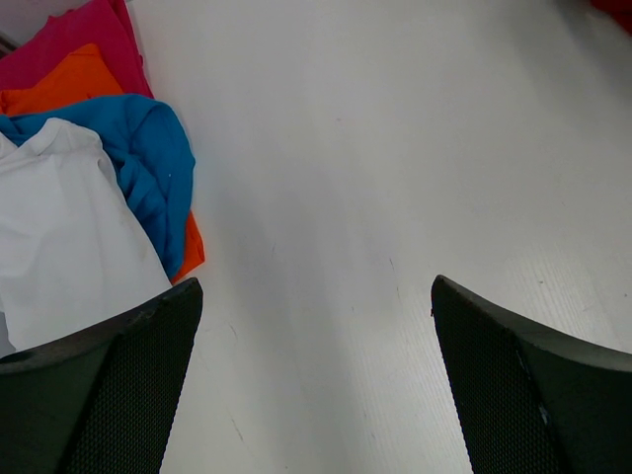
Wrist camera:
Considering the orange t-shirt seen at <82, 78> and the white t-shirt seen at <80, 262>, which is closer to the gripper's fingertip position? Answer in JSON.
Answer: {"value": "white t-shirt"}
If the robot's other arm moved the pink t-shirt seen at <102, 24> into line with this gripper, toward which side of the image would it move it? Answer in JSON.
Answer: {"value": "right"}
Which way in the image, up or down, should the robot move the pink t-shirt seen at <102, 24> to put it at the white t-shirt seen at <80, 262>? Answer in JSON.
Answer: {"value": "down"}
